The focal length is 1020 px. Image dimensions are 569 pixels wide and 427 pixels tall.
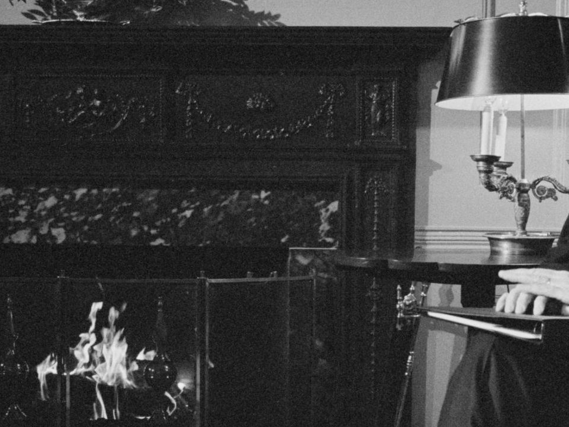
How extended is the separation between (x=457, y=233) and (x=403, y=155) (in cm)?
27

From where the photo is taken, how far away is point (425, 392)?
9.16 feet

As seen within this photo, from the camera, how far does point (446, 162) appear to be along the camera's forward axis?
2759 millimetres

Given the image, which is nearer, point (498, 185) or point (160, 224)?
point (498, 185)

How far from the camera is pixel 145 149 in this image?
2.70 metres

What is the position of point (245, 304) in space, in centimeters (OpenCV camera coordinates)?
(-10, 23, 254)

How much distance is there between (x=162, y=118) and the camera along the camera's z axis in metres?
2.70

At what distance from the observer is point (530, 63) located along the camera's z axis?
211 cm

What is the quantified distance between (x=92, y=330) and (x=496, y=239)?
1.06m

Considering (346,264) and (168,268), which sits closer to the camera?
(346,264)

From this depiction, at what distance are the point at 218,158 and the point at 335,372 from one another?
64 cm

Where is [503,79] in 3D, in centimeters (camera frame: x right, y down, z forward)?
(46, -28, 212)

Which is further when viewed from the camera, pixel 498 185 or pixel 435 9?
pixel 435 9

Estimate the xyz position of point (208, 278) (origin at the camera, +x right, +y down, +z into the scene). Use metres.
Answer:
(-0.20, 0.17, 2.62)

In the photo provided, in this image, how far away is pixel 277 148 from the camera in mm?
2681

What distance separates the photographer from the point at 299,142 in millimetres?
2679

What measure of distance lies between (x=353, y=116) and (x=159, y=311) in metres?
0.71

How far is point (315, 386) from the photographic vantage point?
8.78ft

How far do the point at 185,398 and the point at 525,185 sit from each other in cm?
107

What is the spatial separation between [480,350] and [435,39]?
4.02 ft

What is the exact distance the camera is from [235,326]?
8.39 feet
